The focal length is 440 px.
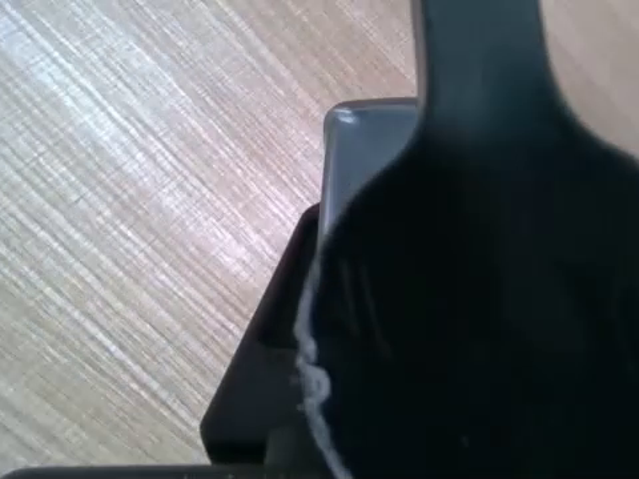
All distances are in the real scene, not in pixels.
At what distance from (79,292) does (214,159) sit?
0.08m

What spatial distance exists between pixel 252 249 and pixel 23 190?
0.319 feet

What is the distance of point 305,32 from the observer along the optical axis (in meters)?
0.25

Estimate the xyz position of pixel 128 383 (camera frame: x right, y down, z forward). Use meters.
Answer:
(-0.080, 0.061, 0.192)

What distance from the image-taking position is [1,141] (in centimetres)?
19.4

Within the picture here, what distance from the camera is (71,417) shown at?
0.608ft

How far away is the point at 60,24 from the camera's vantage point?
0.686 ft

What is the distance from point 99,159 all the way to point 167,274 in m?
0.06

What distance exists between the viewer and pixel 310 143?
23.3cm

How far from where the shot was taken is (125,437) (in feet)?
0.62

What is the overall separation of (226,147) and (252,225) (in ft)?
0.14

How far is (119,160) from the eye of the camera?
20.5cm

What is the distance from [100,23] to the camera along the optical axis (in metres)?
0.21

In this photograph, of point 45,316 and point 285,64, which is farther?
point 285,64

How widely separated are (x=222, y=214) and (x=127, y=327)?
0.07 meters

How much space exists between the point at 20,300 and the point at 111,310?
33 mm

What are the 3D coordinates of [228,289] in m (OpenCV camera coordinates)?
(-0.042, 0.023, 0.209)

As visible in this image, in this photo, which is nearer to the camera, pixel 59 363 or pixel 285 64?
pixel 59 363

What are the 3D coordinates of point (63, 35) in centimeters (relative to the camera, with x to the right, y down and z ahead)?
(-11.6, -9.4, 20.8)

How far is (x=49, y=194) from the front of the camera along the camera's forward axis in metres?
0.20
